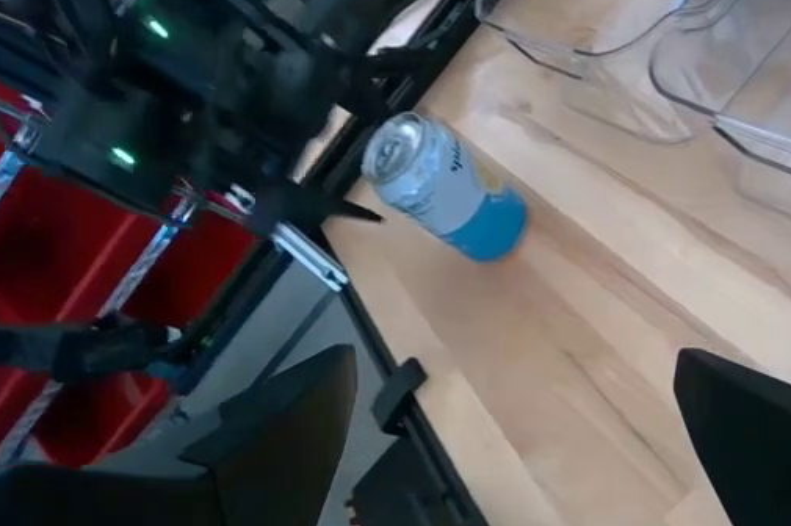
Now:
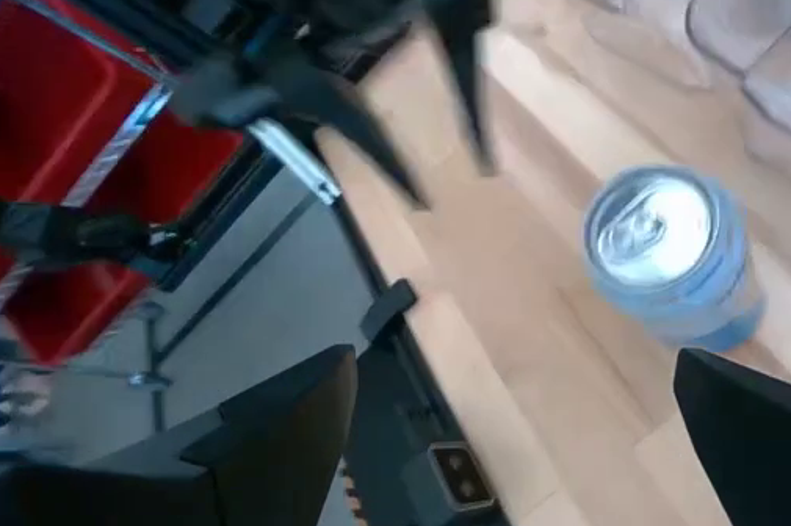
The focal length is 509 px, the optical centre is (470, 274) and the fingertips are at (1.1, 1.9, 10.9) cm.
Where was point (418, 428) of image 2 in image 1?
[433, 515]
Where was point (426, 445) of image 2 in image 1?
out of view
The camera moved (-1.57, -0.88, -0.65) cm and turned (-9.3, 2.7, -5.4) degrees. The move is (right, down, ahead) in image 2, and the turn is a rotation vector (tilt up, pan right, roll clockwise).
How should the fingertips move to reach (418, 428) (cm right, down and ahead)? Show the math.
In image 1: (433, 515)
Lens distortion: small
With the camera's turn undone = (433, 515) rotated by (9.3, -2.7, 5.4) degrees = (394, 416)
Disparity in x = 394 - 418 = -24 px
Pixels from centre = 394 - 470 = -76 px
Depth = (focal length * move right - pixels from centre * move ahead) / disparity = (509 * (-1.57) - (-76) * (-0.65)) / (-24) = (-799.13 - 49.4) / (-24) = -848.53 / (-24) = 35.4 cm
Right of the camera = (x - centre x) * depth / focal length = (418 - 470) * 35.4 / 509 = -3.6 cm
Down from the camera = (y - centre y) * depth / focal length = (428 - 274) * 35.4 / 509 = 10.7 cm
From the fingertips = (right, down, depth) - fingertips = (-3.6, 10.7, 35.4) - (1.1, 1.9, 10.9) = (-4.7, 8.8, 24.5) cm
Between the fingers? no
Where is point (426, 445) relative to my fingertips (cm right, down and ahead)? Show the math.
In image 1: out of view, so can't triangulate
Depth ≈ 32.8 cm
Right of the camera = (x - centre x) * depth / focal length = (426 - 470) * 32.8 / 509 = -2.8 cm
Down from the camera = (y - centre y) * depth / focal length = (445 - 274) * 32.8 / 509 = 11.0 cm
From the fingertips = (right, down, depth) - fingertips = (-2.8, 11.0, 32.8) - (1.1, 1.9, 10.9) = (-3.9, 9.1, 21.9) cm
Between the fingers? no
